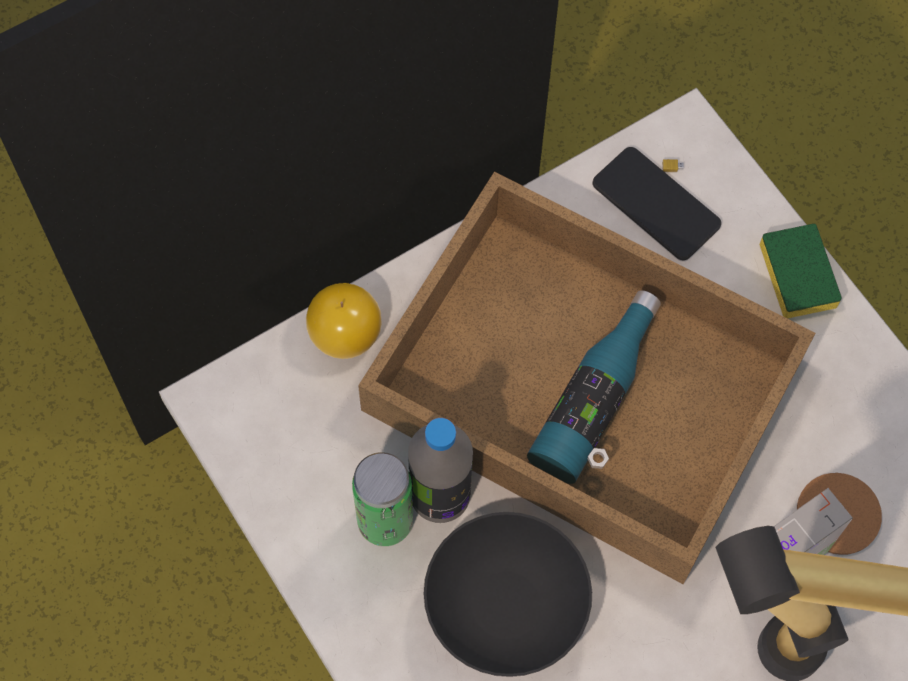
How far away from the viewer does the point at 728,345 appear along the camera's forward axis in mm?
1935

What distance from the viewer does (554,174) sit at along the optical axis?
2023 millimetres

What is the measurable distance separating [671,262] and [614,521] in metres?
0.31

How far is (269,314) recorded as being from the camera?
2.64m

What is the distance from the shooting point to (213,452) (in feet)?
6.17

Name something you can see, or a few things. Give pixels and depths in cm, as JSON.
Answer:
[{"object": "nut", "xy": [600, 452], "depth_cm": 183.7}, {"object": "plug", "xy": [671, 165], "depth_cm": 202.0}]

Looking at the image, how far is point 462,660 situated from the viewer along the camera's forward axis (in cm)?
173.9

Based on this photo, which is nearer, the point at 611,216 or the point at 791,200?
the point at 611,216

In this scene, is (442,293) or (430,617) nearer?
(430,617)

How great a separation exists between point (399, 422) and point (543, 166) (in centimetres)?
121.6

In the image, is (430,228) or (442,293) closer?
(442,293)

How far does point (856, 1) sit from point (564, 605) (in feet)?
5.67

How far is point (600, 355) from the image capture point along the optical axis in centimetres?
186.6

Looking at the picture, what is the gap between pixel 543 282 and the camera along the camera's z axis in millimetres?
1964

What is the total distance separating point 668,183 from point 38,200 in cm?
74.1

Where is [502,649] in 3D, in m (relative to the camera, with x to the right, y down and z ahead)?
(0.051, 0.323, 1.791)

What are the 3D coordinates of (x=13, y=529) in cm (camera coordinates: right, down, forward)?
(-70.2, 30.1, 272.8)

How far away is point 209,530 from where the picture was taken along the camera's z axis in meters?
2.73
